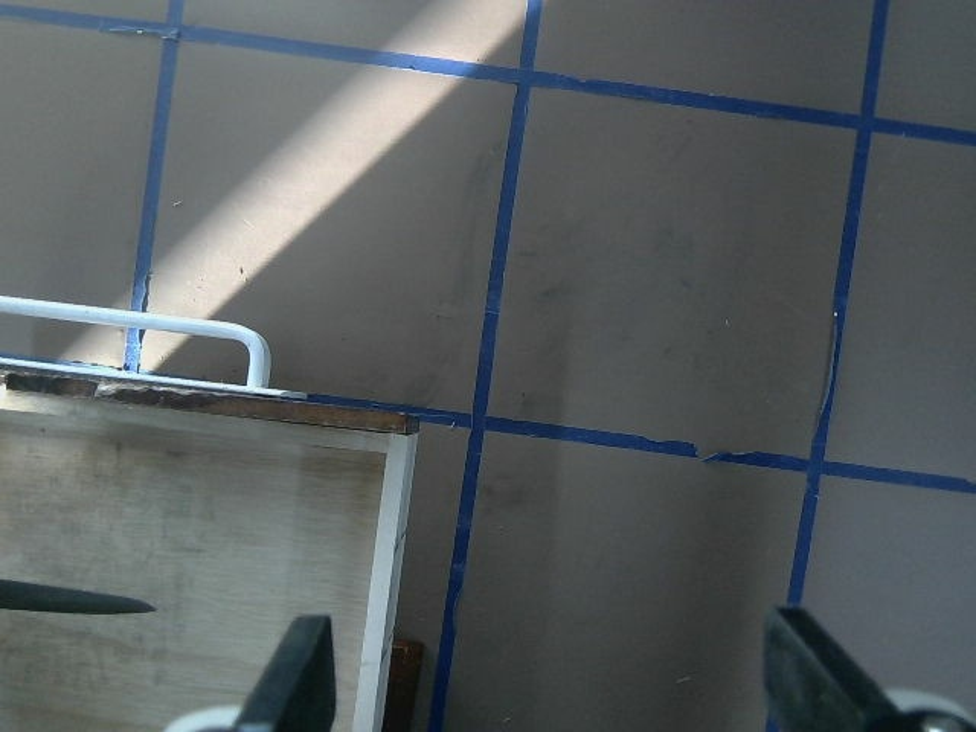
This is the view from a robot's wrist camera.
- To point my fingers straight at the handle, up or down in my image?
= up
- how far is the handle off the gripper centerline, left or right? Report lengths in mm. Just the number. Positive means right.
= -253
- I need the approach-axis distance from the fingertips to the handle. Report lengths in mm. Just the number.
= 206
